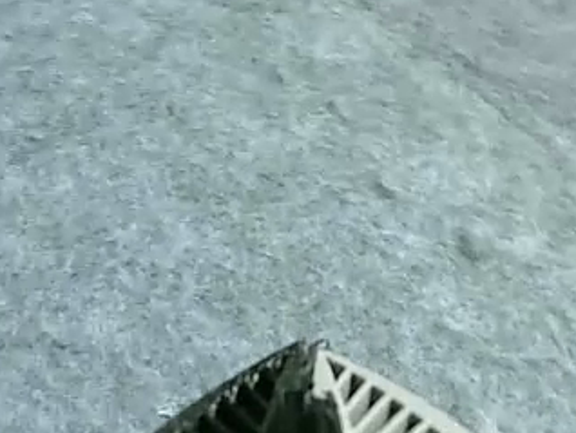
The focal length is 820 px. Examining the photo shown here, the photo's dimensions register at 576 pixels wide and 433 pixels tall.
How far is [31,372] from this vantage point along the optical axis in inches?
7.35

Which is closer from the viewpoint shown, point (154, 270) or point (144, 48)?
point (154, 270)

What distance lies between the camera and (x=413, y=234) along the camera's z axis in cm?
20.0

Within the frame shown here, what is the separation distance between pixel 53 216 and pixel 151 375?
4.8cm

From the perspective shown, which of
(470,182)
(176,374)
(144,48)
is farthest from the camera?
(144,48)

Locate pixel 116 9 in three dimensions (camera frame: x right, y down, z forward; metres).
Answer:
(-0.047, -0.057, 0.233)

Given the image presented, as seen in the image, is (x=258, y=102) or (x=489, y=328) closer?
(x=489, y=328)

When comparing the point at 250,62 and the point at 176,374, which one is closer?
the point at 176,374

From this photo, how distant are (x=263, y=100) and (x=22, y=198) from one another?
65 millimetres

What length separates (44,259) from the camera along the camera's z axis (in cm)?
19.9

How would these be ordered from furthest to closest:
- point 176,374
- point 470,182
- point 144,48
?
point 144,48, point 470,182, point 176,374

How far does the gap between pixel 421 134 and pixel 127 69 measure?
0.080 m

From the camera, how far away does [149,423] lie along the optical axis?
181 millimetres

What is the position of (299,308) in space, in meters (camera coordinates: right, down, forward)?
(0.003, 0.022, 0.192)

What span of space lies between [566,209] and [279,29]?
9.2cm

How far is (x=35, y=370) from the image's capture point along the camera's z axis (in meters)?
0.187

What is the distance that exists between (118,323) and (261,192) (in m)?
0.047

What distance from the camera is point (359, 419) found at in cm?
11.3

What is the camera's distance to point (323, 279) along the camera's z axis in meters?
0.195

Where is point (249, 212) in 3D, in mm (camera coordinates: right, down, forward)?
(-10, -1, 204)

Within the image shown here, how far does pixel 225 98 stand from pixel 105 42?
0.122ft

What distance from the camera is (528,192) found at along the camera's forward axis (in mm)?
205

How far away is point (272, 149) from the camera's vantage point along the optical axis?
21.2cm
